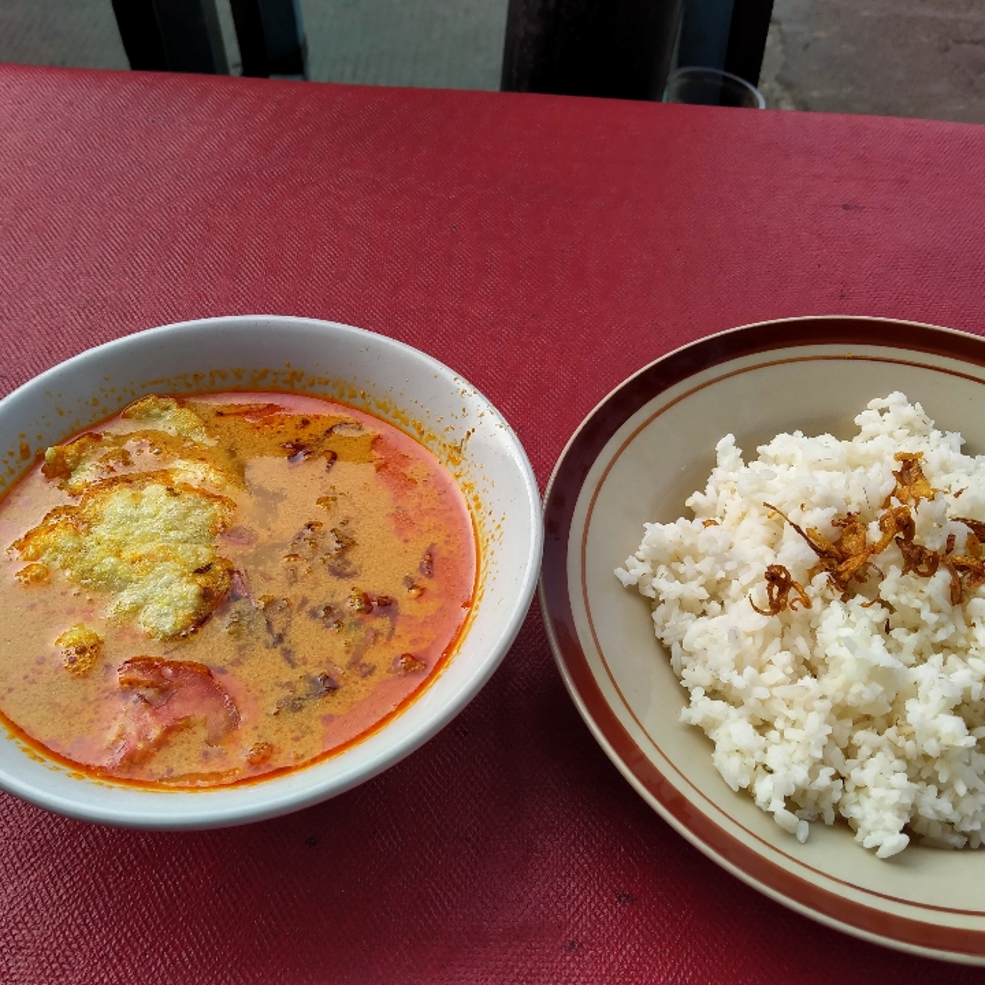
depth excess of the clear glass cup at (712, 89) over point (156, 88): 0.279 m.
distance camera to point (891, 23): 1.426 m.
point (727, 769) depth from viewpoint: 0.528 m.
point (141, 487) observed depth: 0.574 m.
